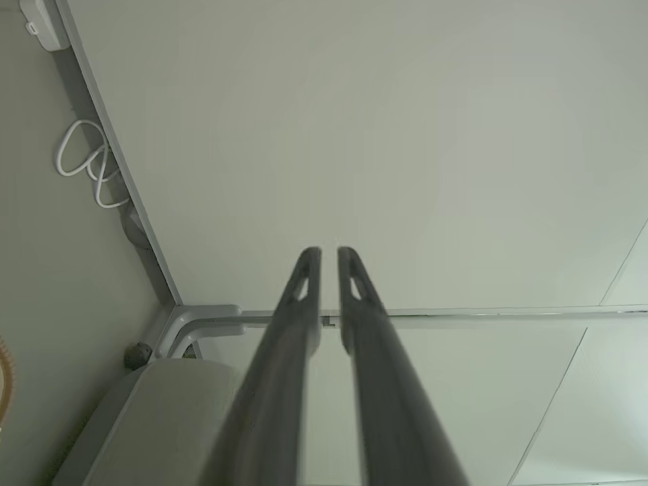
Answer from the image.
What's the front-to-back distance from the surface at (198, 461) to the surface at (550, 420), relative to the camera, in mm?
Answer: 584
How far is the surface at (283, 78) from where the picture was taken, in mm?
Answer: 593
Tell me how far into the scene the surface at (372, 40) sits, measured from the camera. Use mm.
Answer: 548
The surface at (283, 78) and the surface at (550, 420): distance, in mm?
Answer: 1398
distance camera the surface at (155, 36)
Use mm.
Answer: 568
Estimate how far from the lens the surface at (563, 86) is. Use mm.
Answer: 562
